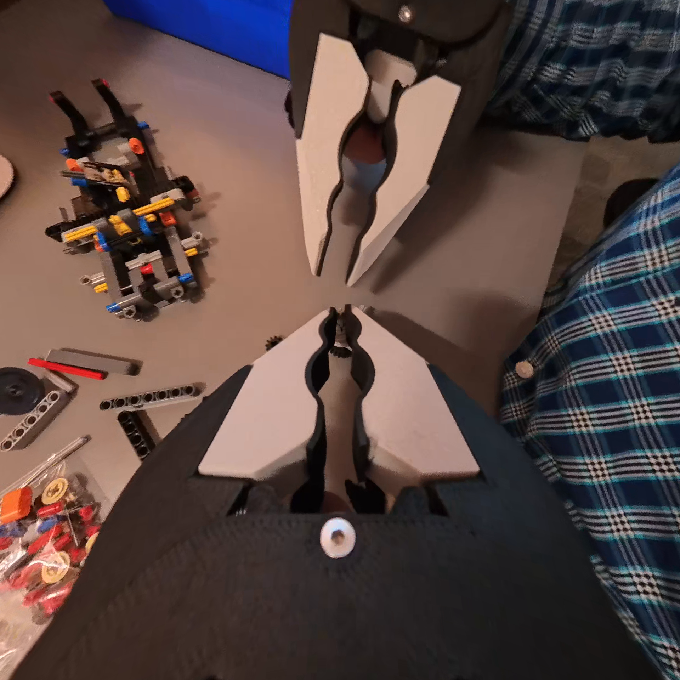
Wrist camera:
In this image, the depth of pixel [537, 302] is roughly 21.5cm.
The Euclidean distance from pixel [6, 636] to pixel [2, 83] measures 41.8cm.
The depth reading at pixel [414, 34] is 12.1cm.
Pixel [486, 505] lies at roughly 5.7cm from the camera.
